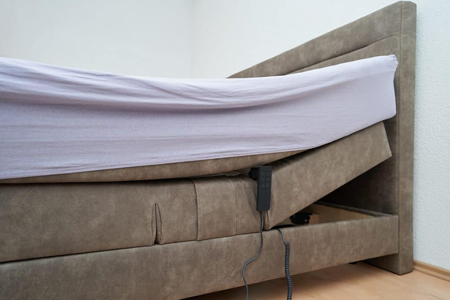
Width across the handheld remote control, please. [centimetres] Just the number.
5
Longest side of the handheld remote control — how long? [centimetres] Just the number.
15
